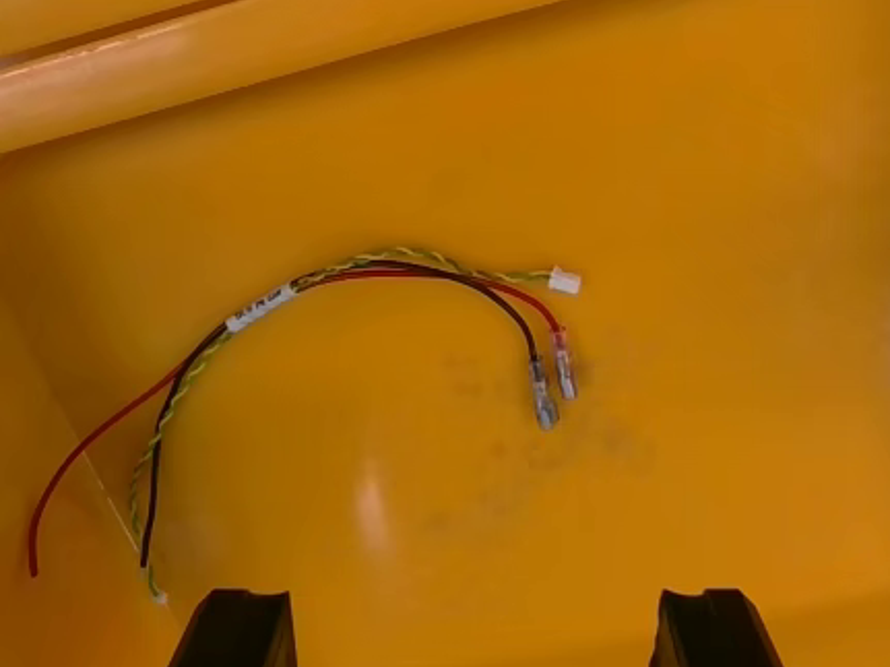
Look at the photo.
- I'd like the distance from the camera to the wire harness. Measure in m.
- around 0.234m
